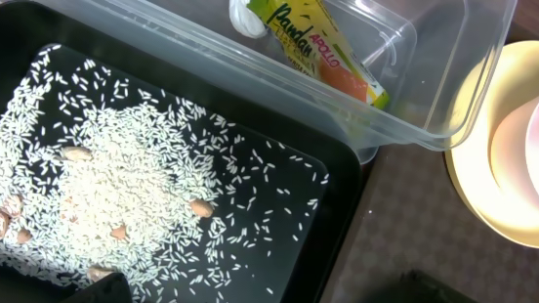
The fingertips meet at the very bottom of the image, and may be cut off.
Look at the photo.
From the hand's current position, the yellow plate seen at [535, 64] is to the right.
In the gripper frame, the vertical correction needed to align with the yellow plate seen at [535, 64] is four centimetres up.
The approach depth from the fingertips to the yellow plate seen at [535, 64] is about twenty-three centimetres.
